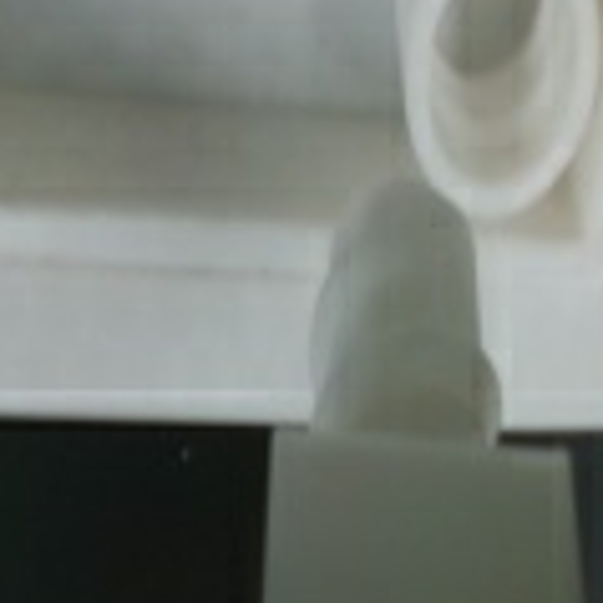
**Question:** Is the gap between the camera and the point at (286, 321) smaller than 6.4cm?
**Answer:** no

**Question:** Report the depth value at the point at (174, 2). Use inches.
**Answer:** 6.3in

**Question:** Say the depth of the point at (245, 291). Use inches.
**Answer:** 6.0in

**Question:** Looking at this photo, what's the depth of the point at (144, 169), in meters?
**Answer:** 0.153m

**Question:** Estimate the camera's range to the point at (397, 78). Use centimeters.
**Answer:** 16.5cm

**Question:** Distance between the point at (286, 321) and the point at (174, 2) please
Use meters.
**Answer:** 0.042m

